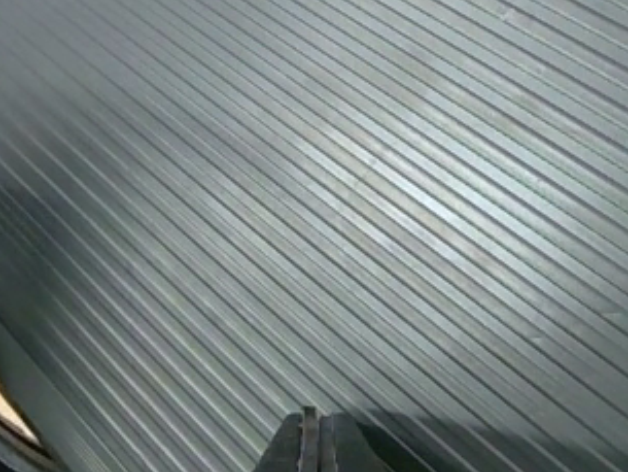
Question: depth from camera for point [188, 54]
Answer: 0.176 m

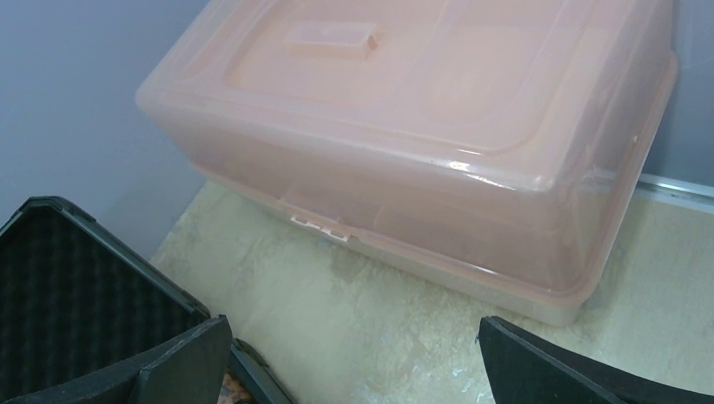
Question: depth from camera for point [204, 332]
Answer: 0.123 m

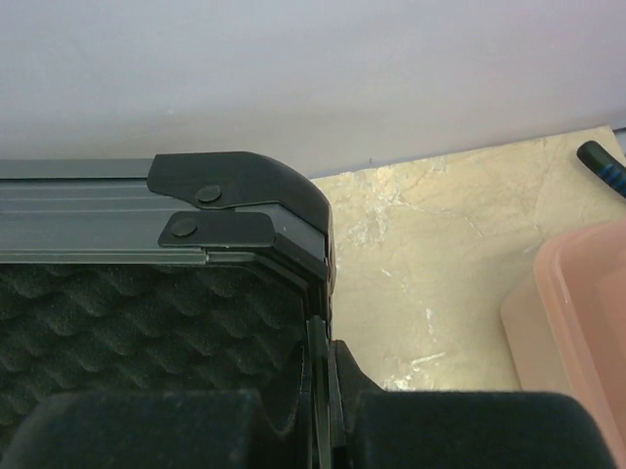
Question: depth from camera for point [346, 51]
Answer: 0.240 m

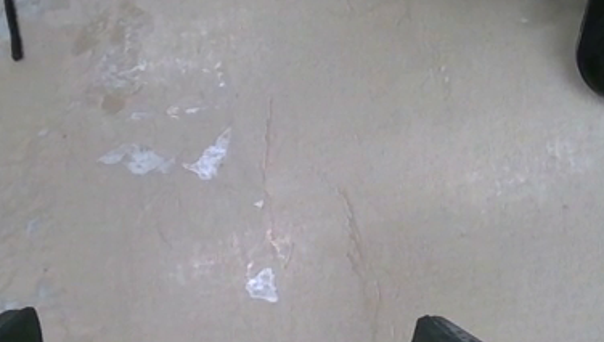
Question: depth from camera for point [458, 318]
Answer: 0.335 m

